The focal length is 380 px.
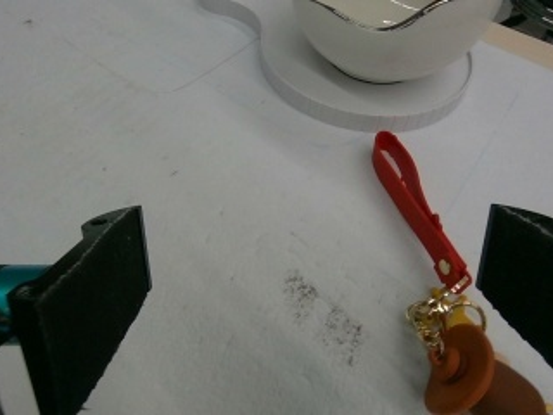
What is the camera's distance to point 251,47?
311mm

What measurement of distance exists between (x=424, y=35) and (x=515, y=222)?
16.3 centimetres

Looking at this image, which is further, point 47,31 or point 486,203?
point 47,31

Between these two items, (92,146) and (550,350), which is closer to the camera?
(550,350)

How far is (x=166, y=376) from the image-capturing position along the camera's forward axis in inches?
6.64

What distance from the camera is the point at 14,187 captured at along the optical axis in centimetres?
22.2

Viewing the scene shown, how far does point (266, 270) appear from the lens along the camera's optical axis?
20.0 centimetres

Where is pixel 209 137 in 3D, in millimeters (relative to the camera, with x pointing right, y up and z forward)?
(-45, 47, 252)

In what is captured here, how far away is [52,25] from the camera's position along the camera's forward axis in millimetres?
319

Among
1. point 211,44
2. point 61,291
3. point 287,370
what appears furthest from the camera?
point 211,44

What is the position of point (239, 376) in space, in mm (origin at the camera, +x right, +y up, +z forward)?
(-17, -77, 170)

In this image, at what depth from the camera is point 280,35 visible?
0.990 feet

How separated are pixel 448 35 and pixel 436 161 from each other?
3.03 inches

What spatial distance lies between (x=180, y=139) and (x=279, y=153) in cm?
6.7

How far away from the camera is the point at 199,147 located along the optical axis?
0.247m

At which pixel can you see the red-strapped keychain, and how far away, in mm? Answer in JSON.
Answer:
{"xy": [424, 208], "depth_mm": 205}

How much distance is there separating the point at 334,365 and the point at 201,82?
0.218m

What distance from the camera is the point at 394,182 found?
0.221m
